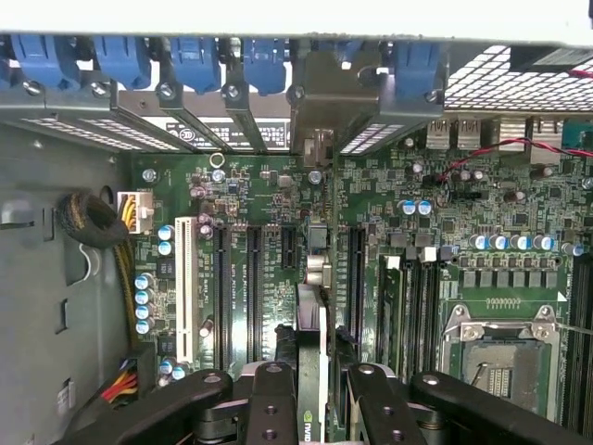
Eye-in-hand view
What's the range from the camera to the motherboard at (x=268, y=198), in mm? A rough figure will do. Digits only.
221
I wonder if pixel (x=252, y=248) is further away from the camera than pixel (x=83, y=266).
yes
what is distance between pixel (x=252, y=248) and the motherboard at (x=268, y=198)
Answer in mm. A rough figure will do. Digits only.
32
